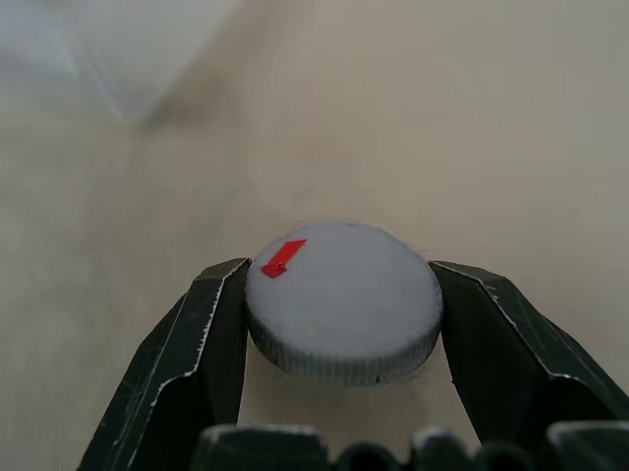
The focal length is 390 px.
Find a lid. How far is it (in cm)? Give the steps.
Position in the image: (341, 299)
Opposite edges: (247, 304), (442, 304)
Span in pixels = 442 − 247 = 195 px
Actual span ≈ 4.4 cm
Depth = focal length × actual span ÷ span in pixels = 390 × 4.4 ÷ 195 = 8.8 cm
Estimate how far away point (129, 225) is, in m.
0.126
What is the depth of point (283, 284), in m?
0.088
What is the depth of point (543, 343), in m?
0.062
